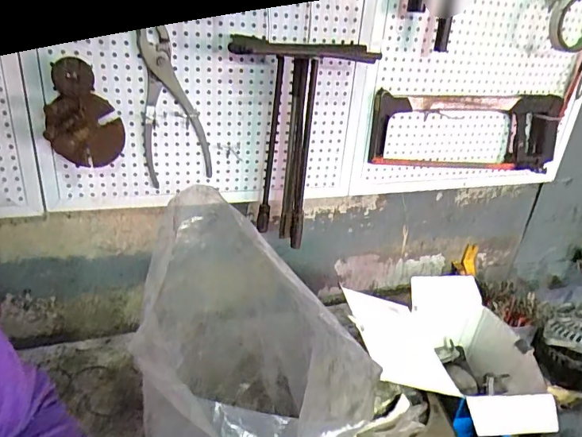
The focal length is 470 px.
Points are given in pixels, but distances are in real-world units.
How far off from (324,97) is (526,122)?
1.351 feet

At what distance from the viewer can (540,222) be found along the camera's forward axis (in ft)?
3.677

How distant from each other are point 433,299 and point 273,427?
0.499m

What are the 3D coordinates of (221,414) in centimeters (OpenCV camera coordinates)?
(-4.5, 12.5, 29.9)

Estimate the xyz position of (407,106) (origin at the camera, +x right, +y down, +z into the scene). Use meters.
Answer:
(0.200, -0.192, 0.803)

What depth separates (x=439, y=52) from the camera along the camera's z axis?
0.767m

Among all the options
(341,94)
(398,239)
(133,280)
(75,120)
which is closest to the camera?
(75,120)

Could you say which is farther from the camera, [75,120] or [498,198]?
[498,198]

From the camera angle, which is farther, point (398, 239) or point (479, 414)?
point (398, 239)

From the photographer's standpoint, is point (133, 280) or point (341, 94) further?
point (133, 280)

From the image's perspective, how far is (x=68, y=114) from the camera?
0.638 metres

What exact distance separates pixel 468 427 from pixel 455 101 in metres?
0.523

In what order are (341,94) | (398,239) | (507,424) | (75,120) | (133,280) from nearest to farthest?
(507,424)
(75,120)
(341,94)
(133,280)
(398,239)

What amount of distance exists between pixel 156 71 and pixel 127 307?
446 mm

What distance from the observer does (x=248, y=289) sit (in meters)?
0.561

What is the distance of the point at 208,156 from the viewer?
0.750m

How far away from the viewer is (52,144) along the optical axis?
66.4cm

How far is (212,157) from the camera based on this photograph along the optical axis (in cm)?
75.7

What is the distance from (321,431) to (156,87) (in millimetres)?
541

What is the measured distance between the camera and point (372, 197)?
2.974ft

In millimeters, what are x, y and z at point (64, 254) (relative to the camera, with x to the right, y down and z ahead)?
(-386, 62, 799)

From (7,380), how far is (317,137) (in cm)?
59.6

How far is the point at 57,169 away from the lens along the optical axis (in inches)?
27.08
